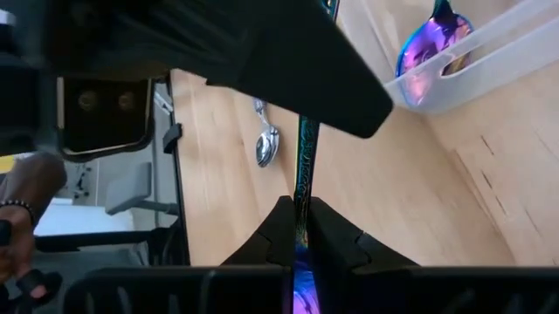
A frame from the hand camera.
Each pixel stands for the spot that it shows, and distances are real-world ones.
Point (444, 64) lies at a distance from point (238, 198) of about 9.7 inches.
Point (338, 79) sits 2.7 inches from the camera.
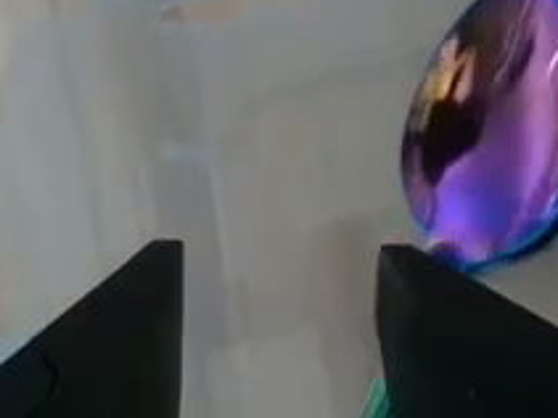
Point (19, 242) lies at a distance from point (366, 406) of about 5.4 inches.
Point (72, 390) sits 2.6 inches from the camera.
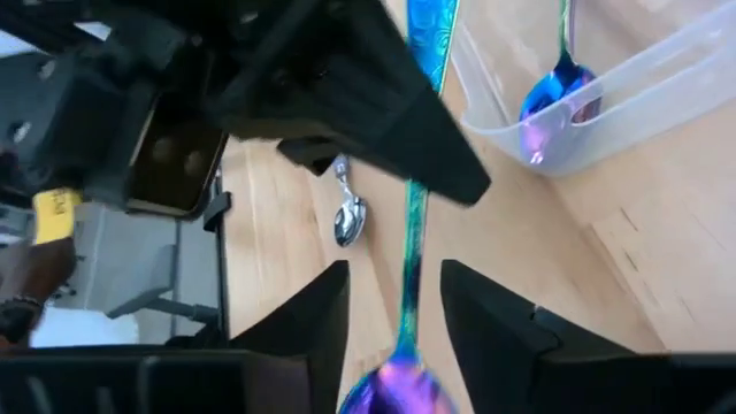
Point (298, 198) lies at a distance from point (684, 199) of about 11.8 inches.
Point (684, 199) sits 7.0 inches from the camera.
